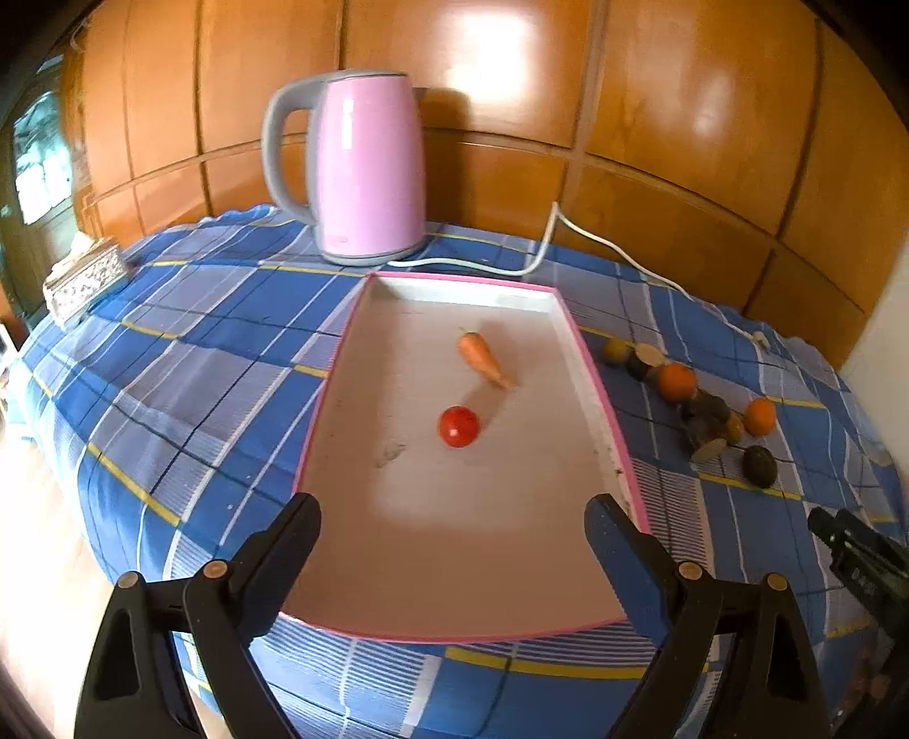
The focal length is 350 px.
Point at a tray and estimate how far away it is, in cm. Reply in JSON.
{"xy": [440, 542], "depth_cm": 17.7}
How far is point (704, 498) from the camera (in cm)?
20.9
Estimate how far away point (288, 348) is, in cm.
28.1
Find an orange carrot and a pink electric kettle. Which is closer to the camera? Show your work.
Orange carrot: at (471, 345), depth ≈ 26.6 cm
Pink electric kettle: at (364, 211), depth ≈ 34.4 cm
Compare the depths: 26.6 < 34.4
Answer: orange carrot
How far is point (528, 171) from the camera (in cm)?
43.5
